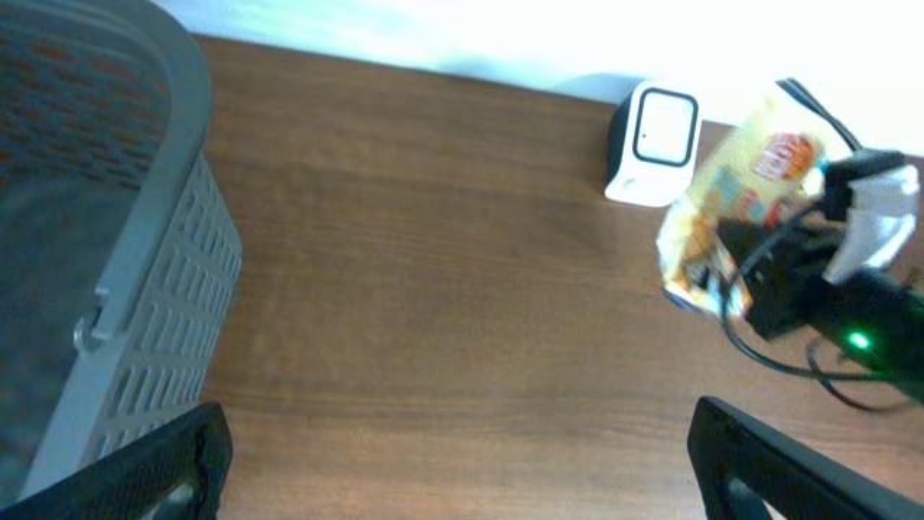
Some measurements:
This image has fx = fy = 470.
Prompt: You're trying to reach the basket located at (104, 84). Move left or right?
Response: Left, judging by the image.

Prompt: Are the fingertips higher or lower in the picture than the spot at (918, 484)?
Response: The fingertips are higher in the picture.

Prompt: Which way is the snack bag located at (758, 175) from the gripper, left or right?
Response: Should be right.

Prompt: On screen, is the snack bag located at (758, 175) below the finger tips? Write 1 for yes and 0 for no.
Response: 0.

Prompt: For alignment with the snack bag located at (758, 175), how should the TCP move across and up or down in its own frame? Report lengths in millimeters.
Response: Move 241 millimeters to the right and 33 millimeters down.

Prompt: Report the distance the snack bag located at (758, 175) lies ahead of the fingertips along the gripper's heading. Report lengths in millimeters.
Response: It's 304 millimeters.

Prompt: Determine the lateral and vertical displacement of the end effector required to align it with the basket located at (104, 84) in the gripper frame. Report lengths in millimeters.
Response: Aligning the claw with the basket located at (104, 84) in gripper coordinates takes 240 millimeters to the left and 42 millimeters up.

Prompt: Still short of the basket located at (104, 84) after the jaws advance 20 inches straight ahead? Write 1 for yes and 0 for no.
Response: 0

